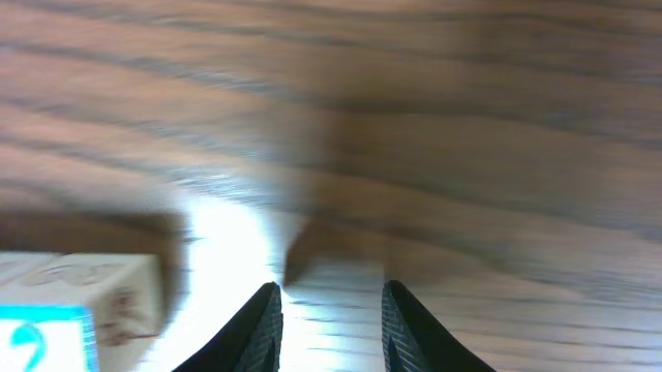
**Question:** How far is the white block near (81, 305) laterally from where the fingertips are? A rough figure will do.
**Answer:** left by 0.06 metres

